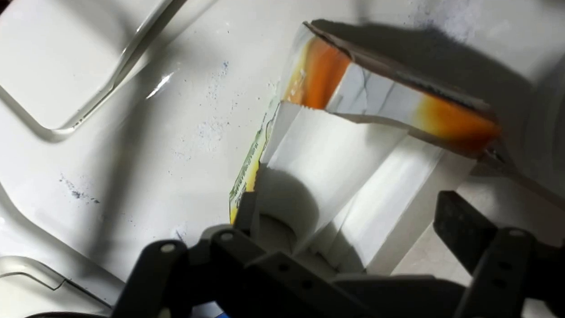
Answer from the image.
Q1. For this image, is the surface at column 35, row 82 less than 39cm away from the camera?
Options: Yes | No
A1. Yes

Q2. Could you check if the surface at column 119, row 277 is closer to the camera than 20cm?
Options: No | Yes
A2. No

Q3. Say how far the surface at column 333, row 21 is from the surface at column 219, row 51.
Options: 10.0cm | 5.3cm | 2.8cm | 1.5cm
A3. 10.0cm

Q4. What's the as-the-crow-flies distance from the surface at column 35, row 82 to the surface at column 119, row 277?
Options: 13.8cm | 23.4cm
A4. 23.4cm

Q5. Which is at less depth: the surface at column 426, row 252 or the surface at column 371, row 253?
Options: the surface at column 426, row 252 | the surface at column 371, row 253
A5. the surface at column 426, row 252

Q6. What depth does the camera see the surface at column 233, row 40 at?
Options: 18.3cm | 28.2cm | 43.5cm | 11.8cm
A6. 28.2cm

